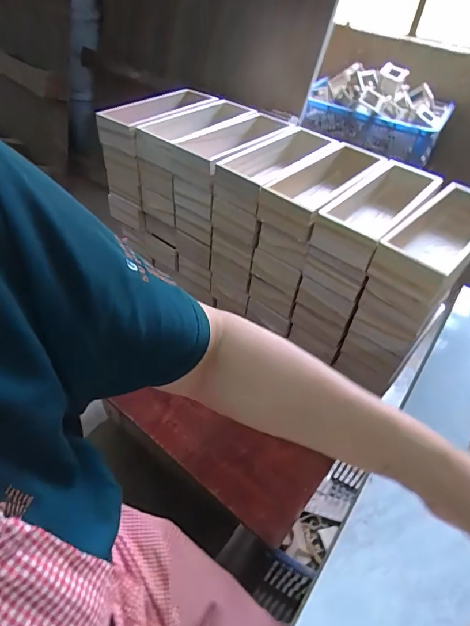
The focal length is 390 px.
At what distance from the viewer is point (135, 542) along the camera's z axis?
1.348ft

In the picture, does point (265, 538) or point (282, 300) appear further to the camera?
point (282, 300)

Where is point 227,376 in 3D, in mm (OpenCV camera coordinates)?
(-7, 54, 326)

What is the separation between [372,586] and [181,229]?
0.699 meters

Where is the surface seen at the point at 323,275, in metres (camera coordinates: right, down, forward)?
(0.150, -0.064, 0.651)

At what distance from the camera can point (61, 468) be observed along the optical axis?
0.208m

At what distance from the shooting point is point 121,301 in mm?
215

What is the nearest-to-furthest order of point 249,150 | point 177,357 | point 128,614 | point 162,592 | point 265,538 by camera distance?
point 177,357 → point 128,614 → point 162,592 → point 265,538 → point 249,150

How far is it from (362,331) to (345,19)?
177.4 cm

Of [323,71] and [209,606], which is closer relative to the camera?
[209,606]

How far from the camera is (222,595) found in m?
0.429

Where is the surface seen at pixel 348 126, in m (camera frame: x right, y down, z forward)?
(0.473, -0.777, 1.603)

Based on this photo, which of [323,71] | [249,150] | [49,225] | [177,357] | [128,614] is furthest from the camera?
[323,71]

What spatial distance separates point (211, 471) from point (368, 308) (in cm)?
38.9

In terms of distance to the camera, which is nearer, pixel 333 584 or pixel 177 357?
pixel 177 357

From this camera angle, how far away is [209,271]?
86.9 cm

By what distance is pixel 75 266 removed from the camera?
0.593ft

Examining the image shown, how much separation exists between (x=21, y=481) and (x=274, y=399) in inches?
7.71

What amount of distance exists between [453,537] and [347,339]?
0.347 metres

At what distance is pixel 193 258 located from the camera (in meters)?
0.873

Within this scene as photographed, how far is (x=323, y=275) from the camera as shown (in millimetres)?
651

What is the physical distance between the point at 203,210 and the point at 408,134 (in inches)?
46.34

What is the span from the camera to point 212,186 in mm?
716
